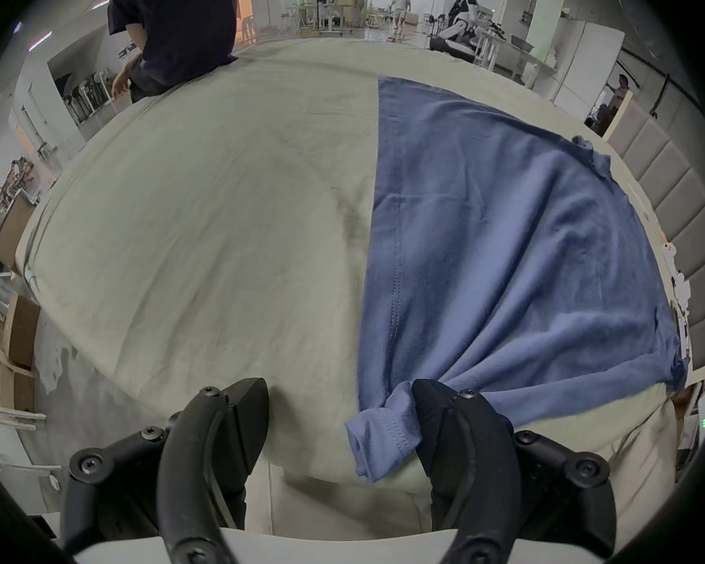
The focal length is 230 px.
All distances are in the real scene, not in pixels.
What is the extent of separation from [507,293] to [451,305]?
0.044 meters

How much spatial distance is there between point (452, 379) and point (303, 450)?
0.288ft

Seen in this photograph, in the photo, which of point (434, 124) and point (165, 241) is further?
point (434, 124)

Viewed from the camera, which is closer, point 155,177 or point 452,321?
point 452,321

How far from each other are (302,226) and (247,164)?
9.4cm

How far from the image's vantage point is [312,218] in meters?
0.151

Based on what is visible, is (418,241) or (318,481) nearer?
(318,481)

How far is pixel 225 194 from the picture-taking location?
15.9cm

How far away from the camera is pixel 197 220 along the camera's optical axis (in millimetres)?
148

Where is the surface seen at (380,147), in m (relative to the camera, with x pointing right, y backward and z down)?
(0.028, -0.191, -0.124)

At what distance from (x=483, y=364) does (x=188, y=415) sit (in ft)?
0.480

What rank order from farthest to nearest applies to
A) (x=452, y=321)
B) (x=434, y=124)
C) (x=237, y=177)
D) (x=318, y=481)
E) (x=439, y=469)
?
1. (x=434, y=124)
2. (x=237, y=177)
3. (x=452, y=321)
4. (x=318, y=481)
5. (x=439, y=469)

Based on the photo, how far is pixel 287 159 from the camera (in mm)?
179

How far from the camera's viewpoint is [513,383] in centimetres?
12.2

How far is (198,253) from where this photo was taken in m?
0.136

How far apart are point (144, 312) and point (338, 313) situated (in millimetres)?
135

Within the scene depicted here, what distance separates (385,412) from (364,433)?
1.4 centimetres

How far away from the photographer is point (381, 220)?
5.99 inches

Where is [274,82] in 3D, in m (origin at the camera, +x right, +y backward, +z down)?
(-0.124, -0.276, -0.334)

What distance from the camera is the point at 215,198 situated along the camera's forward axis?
0.516 feet

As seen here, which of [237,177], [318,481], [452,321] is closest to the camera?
[318,481]

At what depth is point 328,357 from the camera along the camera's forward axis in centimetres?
11.6

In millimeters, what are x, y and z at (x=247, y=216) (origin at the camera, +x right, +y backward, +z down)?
(-75, -150, -47)
